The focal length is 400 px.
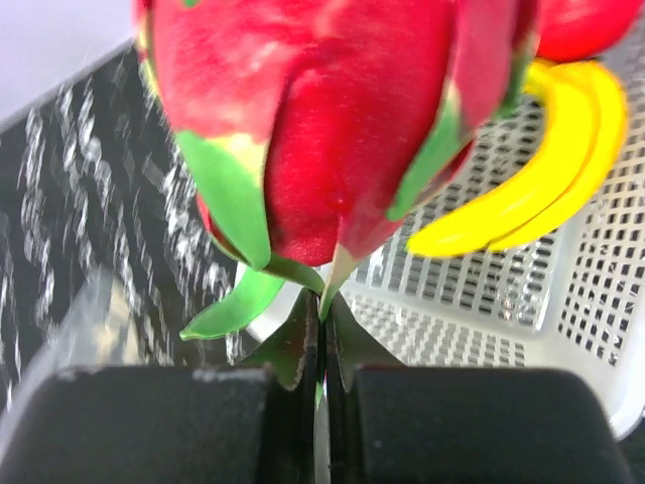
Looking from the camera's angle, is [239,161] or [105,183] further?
[105,183]

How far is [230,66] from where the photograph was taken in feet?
0.246

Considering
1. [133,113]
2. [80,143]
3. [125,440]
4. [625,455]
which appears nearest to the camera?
[125,440]

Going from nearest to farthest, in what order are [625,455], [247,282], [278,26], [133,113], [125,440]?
[125,440] → [278,26] → [247,282] → [625,455] → [133,113]

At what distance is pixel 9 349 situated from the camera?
58.7cm

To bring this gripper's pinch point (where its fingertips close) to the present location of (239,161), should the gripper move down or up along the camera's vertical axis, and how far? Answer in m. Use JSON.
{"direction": "up", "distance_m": 0.037}

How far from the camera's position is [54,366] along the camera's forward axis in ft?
1.794

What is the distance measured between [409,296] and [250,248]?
28.1cm

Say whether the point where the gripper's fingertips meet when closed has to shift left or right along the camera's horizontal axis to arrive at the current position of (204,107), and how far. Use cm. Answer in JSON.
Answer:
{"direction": "left", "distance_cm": 2.3}

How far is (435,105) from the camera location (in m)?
0.080

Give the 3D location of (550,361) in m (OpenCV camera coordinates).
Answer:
(0.176, 0.090, 0.306)

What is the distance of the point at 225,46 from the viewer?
7.4 centimetres

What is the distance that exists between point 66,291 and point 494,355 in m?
0.543

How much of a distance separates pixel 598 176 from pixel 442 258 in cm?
13.2

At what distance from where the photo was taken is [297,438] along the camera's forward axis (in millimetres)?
56

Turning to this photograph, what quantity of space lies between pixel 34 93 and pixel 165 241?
0.327 meters

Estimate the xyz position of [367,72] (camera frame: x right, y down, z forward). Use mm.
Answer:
(8, -33, 75)

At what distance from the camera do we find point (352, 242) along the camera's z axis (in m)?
0.096

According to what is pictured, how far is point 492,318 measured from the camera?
33.2 cm

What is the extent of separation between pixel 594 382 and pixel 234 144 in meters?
0.261

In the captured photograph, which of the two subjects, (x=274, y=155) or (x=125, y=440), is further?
(x=274, y=155)

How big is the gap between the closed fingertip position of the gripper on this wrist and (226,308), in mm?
46

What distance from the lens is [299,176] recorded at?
83 millimetres

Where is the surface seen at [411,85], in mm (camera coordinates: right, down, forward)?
(17, -32, 77)

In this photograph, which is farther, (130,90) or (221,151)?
(130,90)

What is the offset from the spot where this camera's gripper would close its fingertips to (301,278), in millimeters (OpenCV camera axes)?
(-5, -10, -34)

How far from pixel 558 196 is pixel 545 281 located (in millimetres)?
89
